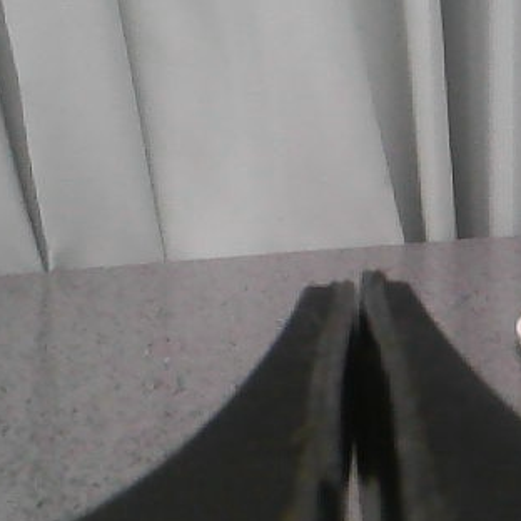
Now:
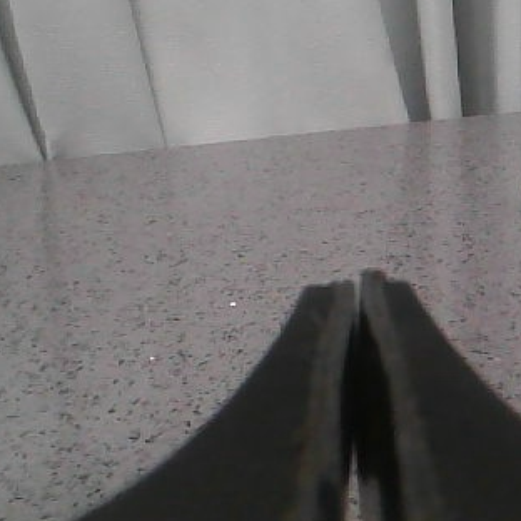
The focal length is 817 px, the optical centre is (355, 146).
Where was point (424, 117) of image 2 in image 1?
[419, 238]
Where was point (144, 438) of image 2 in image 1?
out of view
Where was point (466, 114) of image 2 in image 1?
[461, 236]
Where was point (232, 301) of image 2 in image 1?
hidden
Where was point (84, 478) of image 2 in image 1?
out of view
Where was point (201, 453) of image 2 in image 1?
on the gripper
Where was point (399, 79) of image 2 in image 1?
[396, 200]
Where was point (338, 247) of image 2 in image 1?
hidden
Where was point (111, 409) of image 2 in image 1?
out of view
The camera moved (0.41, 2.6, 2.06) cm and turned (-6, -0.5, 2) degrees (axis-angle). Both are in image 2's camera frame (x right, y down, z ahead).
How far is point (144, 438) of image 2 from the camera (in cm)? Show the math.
Match in image 1: out of view, so can't triangulate
Depth by eye ≈ 28.4 cm
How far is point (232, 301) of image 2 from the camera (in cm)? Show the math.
Match in image 1: hidden, so can't triangulate
Depth by eye ≈ 37.8 cm
